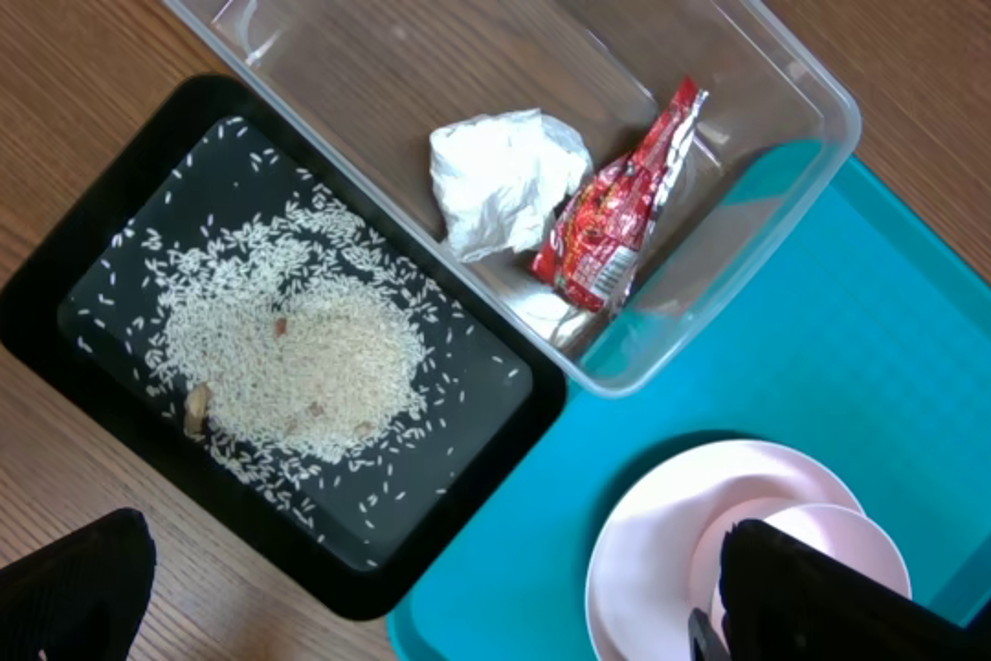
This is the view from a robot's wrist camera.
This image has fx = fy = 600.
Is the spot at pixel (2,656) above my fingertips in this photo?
no
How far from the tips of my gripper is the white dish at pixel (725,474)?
~33.5 centimeters
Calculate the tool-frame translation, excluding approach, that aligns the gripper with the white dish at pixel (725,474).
right: 17.9 centimeters, then down: 17.2 centimeters
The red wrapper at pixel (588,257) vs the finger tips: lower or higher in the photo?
higher
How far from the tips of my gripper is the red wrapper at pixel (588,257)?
~26.8 centimeters
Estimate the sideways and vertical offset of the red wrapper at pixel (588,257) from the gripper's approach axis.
right: 8.3 centimeters, then down: 3.9 centimeters
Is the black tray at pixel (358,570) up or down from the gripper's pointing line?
down
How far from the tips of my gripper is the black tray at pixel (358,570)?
~29.6 centimeters
